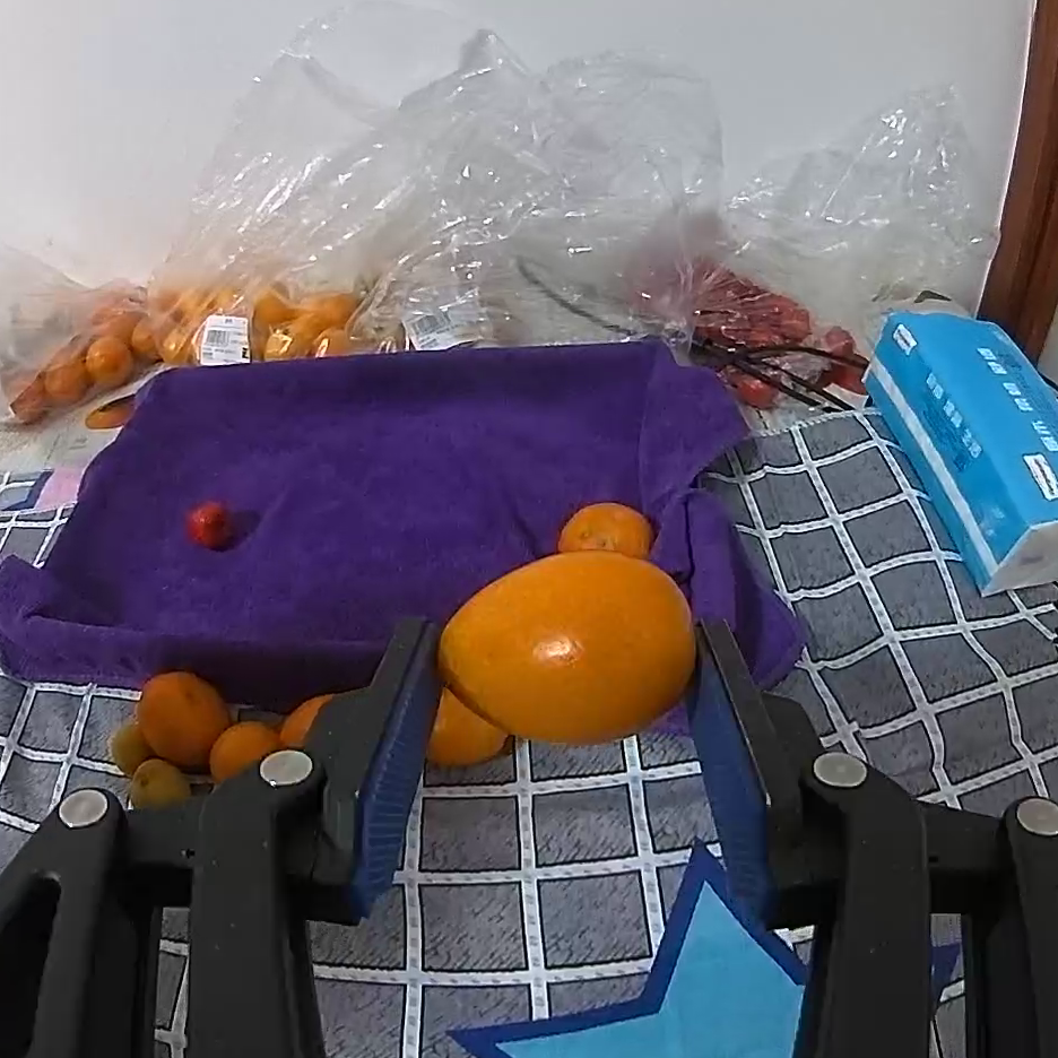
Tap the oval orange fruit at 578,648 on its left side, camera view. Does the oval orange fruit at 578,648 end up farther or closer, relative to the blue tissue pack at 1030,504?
Closer.
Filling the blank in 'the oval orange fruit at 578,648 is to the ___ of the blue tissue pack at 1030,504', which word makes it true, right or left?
Left.
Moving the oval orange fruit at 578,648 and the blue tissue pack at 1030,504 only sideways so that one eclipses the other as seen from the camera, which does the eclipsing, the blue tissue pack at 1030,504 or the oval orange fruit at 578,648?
The oval orange fruit.
